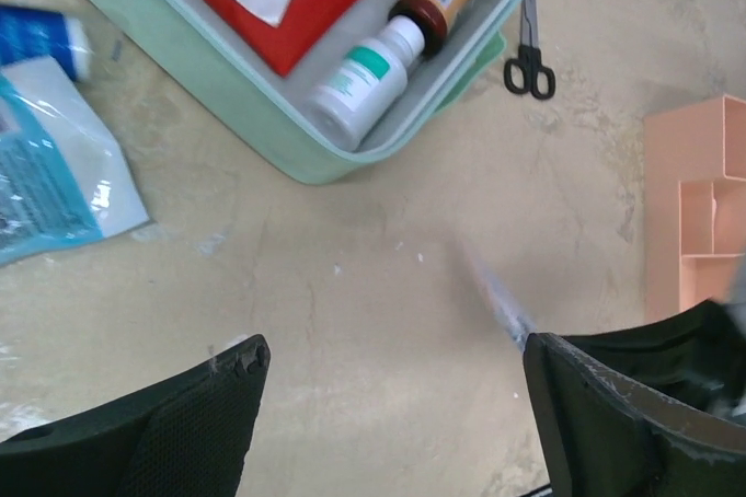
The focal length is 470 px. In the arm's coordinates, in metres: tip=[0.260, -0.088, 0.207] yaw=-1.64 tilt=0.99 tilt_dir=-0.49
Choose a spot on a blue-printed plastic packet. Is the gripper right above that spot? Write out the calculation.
Blue-printed plastic packet: at (46, 187)
Going straight down, the gripper lands at: (260, 311)
Error right in the image ~ -0.113 m
Error up in the image ~ 0.067 m
Image right, in the arm's axes = (cos(yaw), sin(yaw)) = (cos(-1.64), sin(-1.64)) = (-0.069, -0.998)
Image up, in the arm's axes = (-sin(yaw), cos(yaw)) = (0.998, -0.069)
Move = error right * image right + error up * image up = -0.113 * (-0.069, -0.998) + 0.067 * (0.998, -0.069) = (0.075, 0.108) m
Goal = tip + move = (0.260, -0.088) + (0.075, 0.108) = (0.335, 0.020) m
Distance to move = sqrt(0.075**2 + 0.108**2) = 0.131 m
Lined up (within 0.02 m)? 0.131 >= 0.02, so no
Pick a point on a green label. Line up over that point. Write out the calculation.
Green label: at (363, 54)
Going straight down, the gripper lands at: (260, 311)
Error right in the image ~ 0.048 m
Error up in the image ~ 0.166 m
Image right, in the arm's axes = (cos(yaw), sin(yaw)) = (cos(-1.64), sin(-1.64)) = (-0.069, -0.998)
Image up, in the arm's axes = (-sin(yaw), cos(yaw)) = (0.998, -0.069)
Move = error right * image right + error up * image up = 0.048 * (-0.069, -0.998) + 0.166 * (0.998, -0.069) = (0.162, -0.059) m
Goal = tip + move = (0.260, -0.088) + (0.162, -0.059) = (0.422, -0.147) m
Distance to move = sqrt(0.162**2 + (-0.059)**2) = 0.172 m
Lined up before the move (within 0.02 m)? 0.172 >= 0.02, so no
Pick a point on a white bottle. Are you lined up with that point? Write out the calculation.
White bottle: at (349, 101)
Going straight down, the gripper lands at: (260, 311)
Error right in the image ~ 0.037 m
Error up in the image ~ 0.131 m
Image right, in the arm's axes = (cos(yaw), sin(yaw)) = (cos(-1.64), sin(-1.64)) = (-0.069, -0.998)
Image up, in the arm's axes = (-sin(yaw), cos(yaw)) = (0.998, -0.069)
Move = error right * image right + error up * image up = 0.037 * (-0.069, -0.998) + 0.131 * (0.998, -0.069) = (0.128, -0.046) m
Goal = tip + move = (0.260, -0.088) + (0.128, -0.046) = (0.388, -0.134) m
Distance to move = sqrt(0.128**2 + (-0.046)**2) = 0.136 m
Lined up (within 0.02 m)? 0.136 >= 0.02, so no
